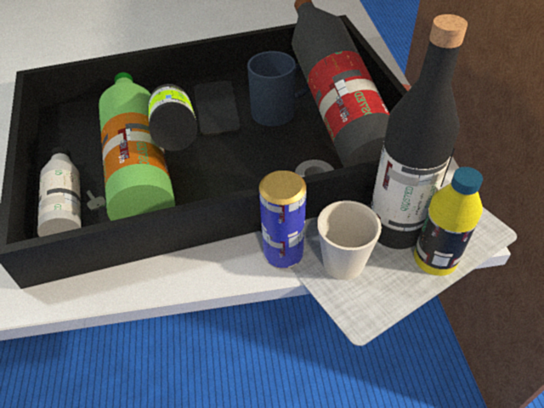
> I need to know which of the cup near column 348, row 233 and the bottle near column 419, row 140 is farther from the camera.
The cup
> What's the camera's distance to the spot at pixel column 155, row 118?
60.6 cm
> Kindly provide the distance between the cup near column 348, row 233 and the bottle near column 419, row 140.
16.9 cm
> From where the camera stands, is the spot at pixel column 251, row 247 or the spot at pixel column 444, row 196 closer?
The spot at pixel column 444, row 196
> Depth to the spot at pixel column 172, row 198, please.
63.8 cm
